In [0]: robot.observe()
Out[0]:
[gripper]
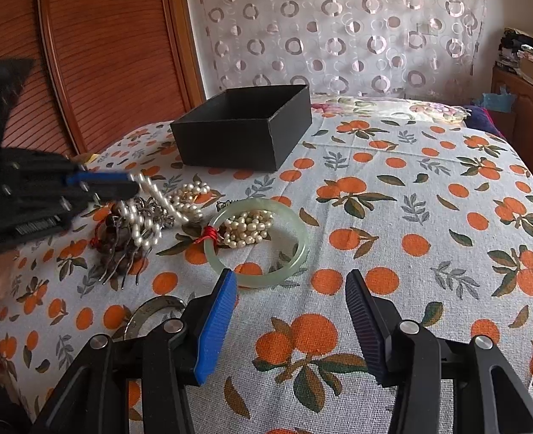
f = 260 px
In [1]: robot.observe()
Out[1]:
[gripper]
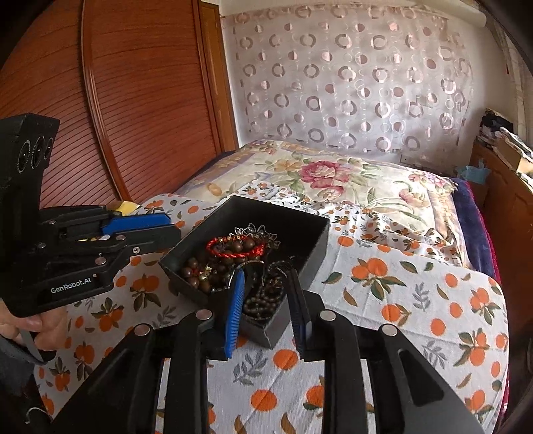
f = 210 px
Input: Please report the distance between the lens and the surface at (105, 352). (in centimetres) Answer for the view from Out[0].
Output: ~6.0 centimeters
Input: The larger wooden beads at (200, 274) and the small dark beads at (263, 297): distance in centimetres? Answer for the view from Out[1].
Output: ~6.9 centimeters
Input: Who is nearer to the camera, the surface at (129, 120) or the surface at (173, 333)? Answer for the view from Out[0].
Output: the surface at (173, 333)
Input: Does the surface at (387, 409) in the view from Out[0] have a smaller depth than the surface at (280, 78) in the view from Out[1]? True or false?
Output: true
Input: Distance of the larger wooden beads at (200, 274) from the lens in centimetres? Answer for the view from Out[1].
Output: ~20.1 centimeters
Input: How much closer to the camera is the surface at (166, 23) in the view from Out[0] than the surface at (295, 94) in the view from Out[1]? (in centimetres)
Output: 63.7 centimeters
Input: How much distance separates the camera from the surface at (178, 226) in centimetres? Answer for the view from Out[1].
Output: ~32.0 centimeters
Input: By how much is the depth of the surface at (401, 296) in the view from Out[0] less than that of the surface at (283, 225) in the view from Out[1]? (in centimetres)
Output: 9.6 centimeters
